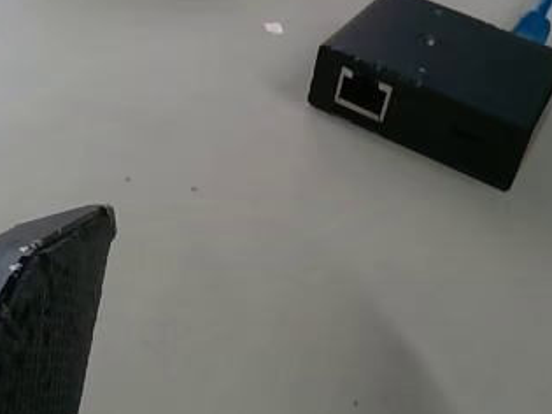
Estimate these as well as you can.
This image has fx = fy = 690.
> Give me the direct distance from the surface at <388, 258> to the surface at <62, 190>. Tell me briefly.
Estimated: 7.0 centimeters.
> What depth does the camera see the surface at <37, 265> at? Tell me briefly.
It's 7.5 centimeters away.
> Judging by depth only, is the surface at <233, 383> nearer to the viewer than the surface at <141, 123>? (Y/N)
Y
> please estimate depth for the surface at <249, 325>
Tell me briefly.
12.9 centimeters, roughly.
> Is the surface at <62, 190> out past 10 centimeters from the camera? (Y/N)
Y
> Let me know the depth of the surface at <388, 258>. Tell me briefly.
About 14.7 centimeters from the camera.
